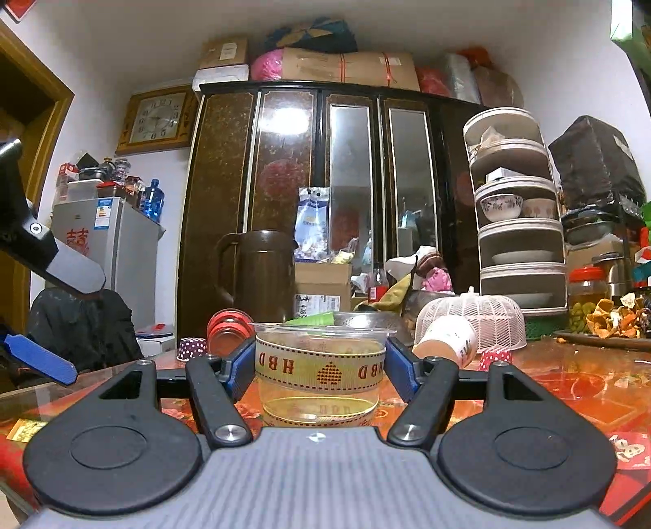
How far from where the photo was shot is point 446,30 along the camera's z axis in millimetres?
1355

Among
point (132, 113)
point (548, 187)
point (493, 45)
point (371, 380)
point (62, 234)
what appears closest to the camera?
point (371, 380)

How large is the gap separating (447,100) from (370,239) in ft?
3.176

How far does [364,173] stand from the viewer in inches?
54.75

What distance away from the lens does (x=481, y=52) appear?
4.732ft

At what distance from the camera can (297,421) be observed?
105 millimetres

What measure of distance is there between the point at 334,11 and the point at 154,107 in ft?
5.087

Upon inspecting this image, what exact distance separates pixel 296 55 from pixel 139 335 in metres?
1.684

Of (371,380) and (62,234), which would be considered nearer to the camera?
(371,380)

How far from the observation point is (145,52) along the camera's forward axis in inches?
58.34

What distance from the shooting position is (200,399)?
0.068 metres

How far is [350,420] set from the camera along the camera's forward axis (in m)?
0.107

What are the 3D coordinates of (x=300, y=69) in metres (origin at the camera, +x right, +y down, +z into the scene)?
(-0.113, -1.120, 1.410)

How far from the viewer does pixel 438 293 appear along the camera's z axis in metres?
0.780

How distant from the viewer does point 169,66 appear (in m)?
1.705

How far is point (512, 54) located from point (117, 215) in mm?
2579

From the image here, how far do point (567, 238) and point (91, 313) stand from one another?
71.18 inches

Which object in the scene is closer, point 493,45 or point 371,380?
point 371,380

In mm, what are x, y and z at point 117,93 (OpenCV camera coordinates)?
(-1617, -1419, 1695)

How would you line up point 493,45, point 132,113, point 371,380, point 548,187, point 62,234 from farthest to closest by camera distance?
point 132,113, point 493,45, point 62,234, point 548,187, point 371,380

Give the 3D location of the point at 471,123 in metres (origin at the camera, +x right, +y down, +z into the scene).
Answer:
(0.392, -0.384, 0.650)

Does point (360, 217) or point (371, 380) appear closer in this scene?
point (371, 380)

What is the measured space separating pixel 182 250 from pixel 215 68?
1.100m
